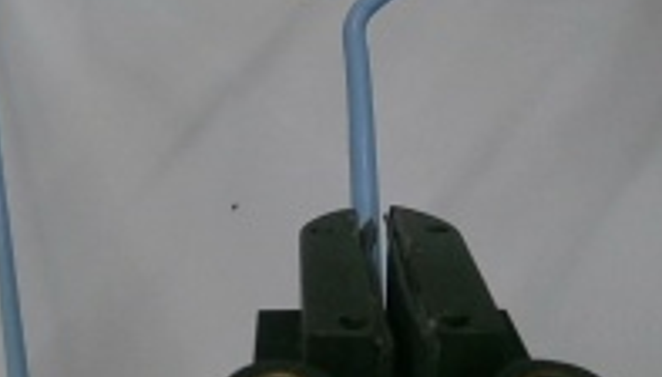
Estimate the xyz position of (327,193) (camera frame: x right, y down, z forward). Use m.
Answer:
(-0.001, 0.002, 0.212)

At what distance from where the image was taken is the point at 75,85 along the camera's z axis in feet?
0.77

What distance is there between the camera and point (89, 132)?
22.5 cm

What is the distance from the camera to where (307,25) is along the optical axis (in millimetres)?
241

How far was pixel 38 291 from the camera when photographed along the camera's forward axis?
0.20 meters

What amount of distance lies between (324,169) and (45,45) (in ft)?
0.35

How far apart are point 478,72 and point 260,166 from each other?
74 millimetres

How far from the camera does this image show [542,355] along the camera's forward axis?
18.7 centimetres

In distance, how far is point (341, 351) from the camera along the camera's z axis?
0.07m

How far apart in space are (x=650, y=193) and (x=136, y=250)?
0.478 ft

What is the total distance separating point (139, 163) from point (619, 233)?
0.14 meters

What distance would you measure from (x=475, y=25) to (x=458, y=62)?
0.02 meters

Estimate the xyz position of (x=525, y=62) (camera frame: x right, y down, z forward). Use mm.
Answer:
(60, -39, 231)

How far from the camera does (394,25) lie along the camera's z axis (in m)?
0.24

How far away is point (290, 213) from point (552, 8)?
109mm

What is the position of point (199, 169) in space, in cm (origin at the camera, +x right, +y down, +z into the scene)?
(-3.9, -0.5, 21.7)

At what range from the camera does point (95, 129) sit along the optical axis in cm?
22.5

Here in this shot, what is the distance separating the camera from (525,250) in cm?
20.1
